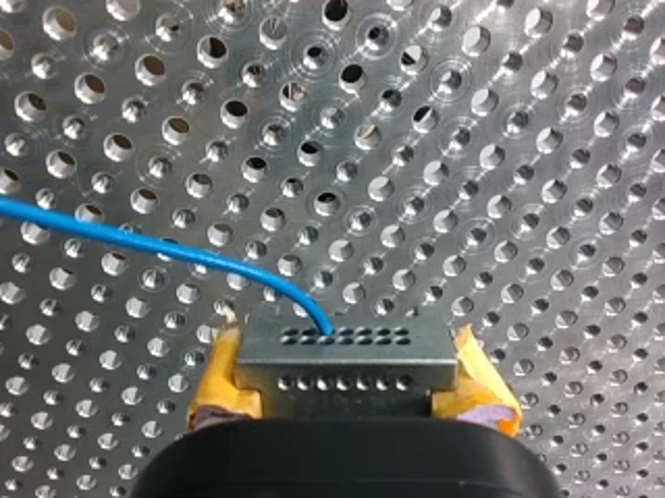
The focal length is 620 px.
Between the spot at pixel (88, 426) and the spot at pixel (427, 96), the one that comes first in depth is the spot at pixel (427, 96).
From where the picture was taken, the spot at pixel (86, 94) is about 200mm away.
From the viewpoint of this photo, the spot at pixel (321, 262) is 235mm away.
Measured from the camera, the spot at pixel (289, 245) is 231mm away.
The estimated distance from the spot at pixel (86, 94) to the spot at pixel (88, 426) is 143mm.
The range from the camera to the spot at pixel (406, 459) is 76mm.
